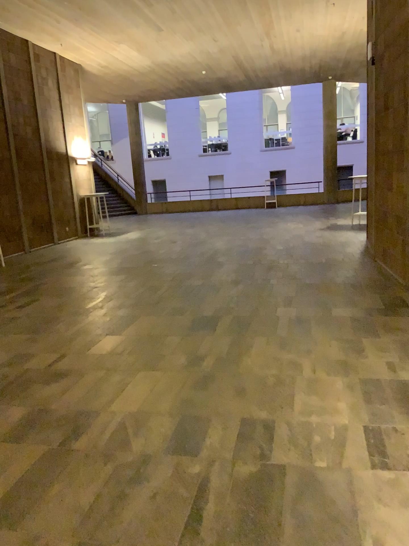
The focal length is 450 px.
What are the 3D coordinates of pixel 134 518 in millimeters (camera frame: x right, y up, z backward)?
(-297, -1073, -1941)

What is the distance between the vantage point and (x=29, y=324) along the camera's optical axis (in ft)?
15.7

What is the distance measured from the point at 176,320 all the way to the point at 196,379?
148cm

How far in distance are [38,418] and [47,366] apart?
85 cm

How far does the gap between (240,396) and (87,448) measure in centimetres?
100

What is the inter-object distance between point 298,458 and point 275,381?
34.3 inches

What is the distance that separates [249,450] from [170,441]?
44cm

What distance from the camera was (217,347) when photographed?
3854mm

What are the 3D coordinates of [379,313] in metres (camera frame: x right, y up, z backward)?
(1.69, -0.45, -4.37)

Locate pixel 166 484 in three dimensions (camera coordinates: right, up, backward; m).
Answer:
(-0.18, -1.02, -2.15)

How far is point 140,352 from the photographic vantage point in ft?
12.7

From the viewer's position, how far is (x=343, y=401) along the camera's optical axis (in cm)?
280

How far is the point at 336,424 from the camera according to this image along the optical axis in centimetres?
255

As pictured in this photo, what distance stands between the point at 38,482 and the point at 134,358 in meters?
1.55

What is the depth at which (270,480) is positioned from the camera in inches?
83.5

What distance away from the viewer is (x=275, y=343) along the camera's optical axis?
3.84 m

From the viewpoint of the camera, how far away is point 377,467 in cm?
216

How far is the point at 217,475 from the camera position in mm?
2178
